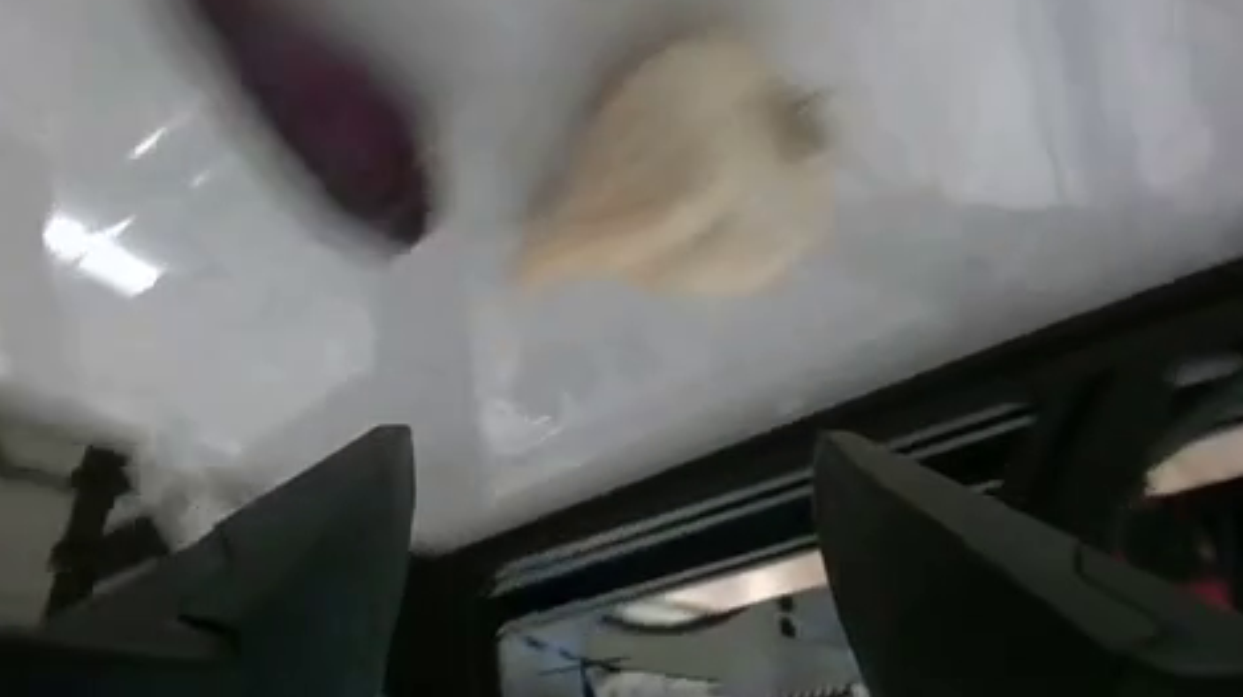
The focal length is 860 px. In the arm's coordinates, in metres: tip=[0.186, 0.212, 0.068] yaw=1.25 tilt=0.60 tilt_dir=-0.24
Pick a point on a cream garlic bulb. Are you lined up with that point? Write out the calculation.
Cream garlic bulb: at (685, 170)
Going straight down, the gripper lands at: (588, 169)
Offset right in the picture ≈ 0.013 m
Offset up in the picture ≈ 0.009 m
Picture right, in the arm's axes = (cos(yaw), sin(yaw)) = (cos(1.25), sin(1.25)) = (0.315, 0.949)
Picture up, in the arm's axes = (-sin(yaw), cos(yaw)) = (-0.949, 0.315)
Move = offset right × picture right + offset up × picture up = 0.013 × (0.315, 0.949) + 0.009 × (-0.949, 0.315) = (-0.004, 0.015) m
New position = tip + move = (0.186, 0.212) + (-0.004, 0.015) = (0.182, 0.227) m
Distance to move = √((-0.004)² + 0.015²) = 0.016 m
Lined up (within 0.02 m)? 0.016 < 0.02, so yes
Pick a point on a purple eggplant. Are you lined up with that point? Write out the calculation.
Purple eggplant: at (306, 83)
Going straight down, the gripper lands at: (588, 169)
Offset right in the picture ≈ -0.042 m
Offset up in the picture ≈ 0.013 m
Picture right, in the arm's axes = (cos(yaw), sin(yaw)) = (cos(1.25), sin(1.25)) = (0.315, 0.949)
Picture up, in the arm's axes = (-sin(yaw), cos(yaw)) = (-0.949, 0.315)
Move = offset right × picture right + offset up × picture up = -0.042 × (0.315, 0.949) + 0.013 × (-0.949, 0.315) = (-0.026, -0.036) m
New position = tip + move = (0.186, 0.212) + (-0.026, -0.036) = (0.160, 0.176) m
Distance to move = √((-0.026)² + (-0.036)²) = 0.044 m
Lined up (within 0.02 m)? 0.044 ≥ 0.02, so no
